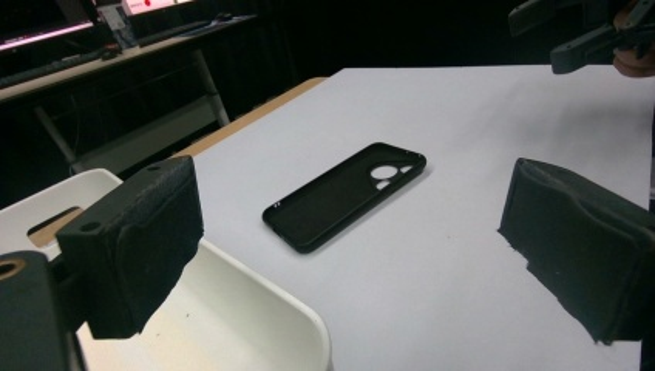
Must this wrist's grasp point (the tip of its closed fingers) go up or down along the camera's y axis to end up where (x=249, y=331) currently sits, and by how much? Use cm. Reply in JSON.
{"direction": "down", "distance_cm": 8.4}

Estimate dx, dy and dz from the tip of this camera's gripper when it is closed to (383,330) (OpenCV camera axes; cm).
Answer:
(2.6, 9.0, 10.2)

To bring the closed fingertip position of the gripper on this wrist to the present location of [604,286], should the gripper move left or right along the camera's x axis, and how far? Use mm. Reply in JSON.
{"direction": "right", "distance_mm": 42}

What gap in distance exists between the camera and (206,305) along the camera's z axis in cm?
24.4

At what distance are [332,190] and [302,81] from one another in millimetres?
1364

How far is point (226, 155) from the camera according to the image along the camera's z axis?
483mm

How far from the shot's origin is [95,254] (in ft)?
0.207

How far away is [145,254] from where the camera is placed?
0.244 ft

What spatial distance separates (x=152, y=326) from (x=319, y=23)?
1534 mm

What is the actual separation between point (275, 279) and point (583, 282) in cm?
22.9

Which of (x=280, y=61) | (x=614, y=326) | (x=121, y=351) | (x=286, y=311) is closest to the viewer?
(x=614, y=326)

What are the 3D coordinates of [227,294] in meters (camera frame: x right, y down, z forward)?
(-0.055, 0.060, 0.184)

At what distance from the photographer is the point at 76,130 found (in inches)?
65.09

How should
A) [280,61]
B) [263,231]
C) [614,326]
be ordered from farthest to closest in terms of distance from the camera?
[280,61] → [263,231] → [614,326]

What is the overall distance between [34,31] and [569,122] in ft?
5.769

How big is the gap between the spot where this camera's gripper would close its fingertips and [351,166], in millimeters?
275

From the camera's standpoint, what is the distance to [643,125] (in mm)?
341

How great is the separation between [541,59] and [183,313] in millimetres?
1207

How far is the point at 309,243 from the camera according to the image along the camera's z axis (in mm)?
283

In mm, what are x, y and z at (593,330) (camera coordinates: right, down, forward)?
(53, 29, 66)

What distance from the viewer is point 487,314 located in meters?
0.208

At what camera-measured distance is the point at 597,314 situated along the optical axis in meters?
0.065

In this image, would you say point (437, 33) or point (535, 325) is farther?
point (437, 33)

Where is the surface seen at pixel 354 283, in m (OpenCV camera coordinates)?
(0.020, 0.073, 0.249)

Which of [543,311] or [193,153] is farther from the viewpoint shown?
[193,153]

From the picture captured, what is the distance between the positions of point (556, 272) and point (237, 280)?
0.129 meters

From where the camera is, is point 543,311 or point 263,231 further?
point 263,231
